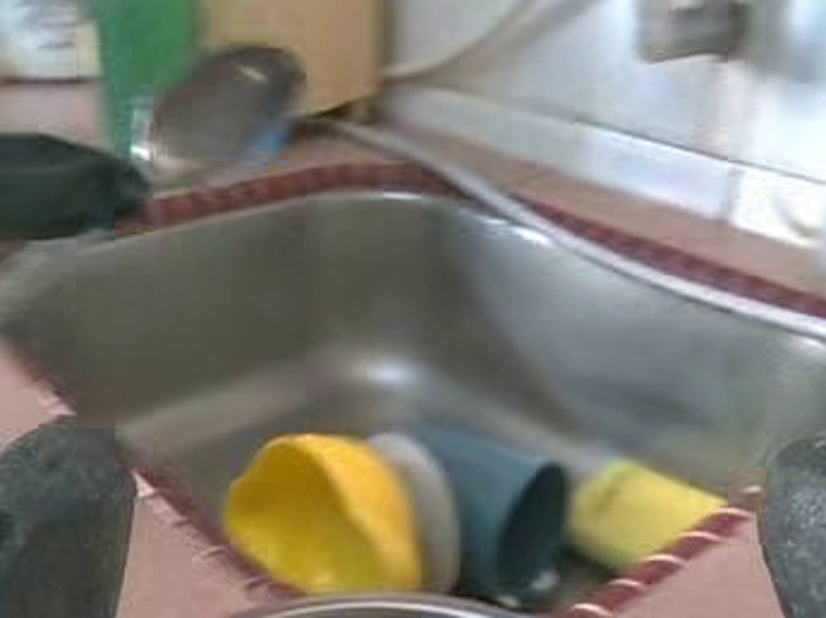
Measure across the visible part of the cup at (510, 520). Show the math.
Physical span ≈ 8.3 cm
Opposite edges: (483, 437), (531, 585)
Span in pixels = √((531 − 483)² + (585 − 437)²) = 156 px
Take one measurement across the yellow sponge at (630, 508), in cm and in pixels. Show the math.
Physical span ≈ 6.7 cm
Opposite edges: (575, 548), (672, 479)
Span in pixels = √((672 − 575)² + (548 − 479)²) = 119 px
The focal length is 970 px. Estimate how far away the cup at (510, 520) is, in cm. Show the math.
Distance from the camera = focal length × physical span / span in pixels = 970 × 8.3 / 156 = 51.6 cm
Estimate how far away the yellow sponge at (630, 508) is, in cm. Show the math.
Distance from the camera = focal length × physical span / span in pixels = 970 × 6.7 / 119 = 54.6 cm
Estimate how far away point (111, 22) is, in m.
0.563
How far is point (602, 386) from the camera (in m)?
0.578
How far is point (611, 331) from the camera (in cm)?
55.8
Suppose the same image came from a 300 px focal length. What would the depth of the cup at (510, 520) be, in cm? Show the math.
Distance from the camera = focal length × physical span / span in pixels = 300 × 8.3 / 156 = 16.0 cm
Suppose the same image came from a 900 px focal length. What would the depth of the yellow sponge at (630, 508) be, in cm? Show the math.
Distance from the camera = focal length × physical span / span in pixels = 900 × 6.7 / 119 = 50.7 cm
